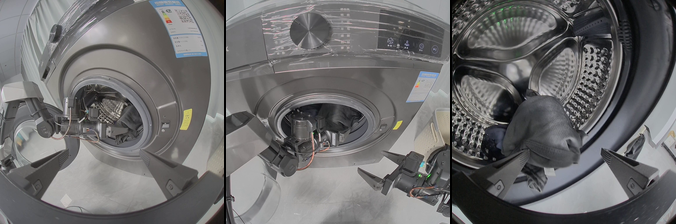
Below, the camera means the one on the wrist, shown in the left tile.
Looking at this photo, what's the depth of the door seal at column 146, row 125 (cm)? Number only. 19
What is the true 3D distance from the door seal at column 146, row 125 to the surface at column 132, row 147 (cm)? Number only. 14
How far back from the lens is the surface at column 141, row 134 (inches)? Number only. 11
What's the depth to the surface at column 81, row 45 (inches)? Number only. 5
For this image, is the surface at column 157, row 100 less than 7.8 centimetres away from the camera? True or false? false
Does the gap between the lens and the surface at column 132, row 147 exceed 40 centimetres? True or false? false
